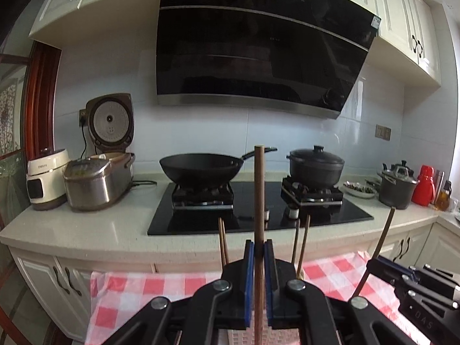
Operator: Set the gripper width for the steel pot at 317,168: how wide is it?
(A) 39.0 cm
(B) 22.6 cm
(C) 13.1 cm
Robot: B
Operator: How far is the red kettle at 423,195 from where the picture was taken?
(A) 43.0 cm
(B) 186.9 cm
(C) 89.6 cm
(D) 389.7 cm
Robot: C
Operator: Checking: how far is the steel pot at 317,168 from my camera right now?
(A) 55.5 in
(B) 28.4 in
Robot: B
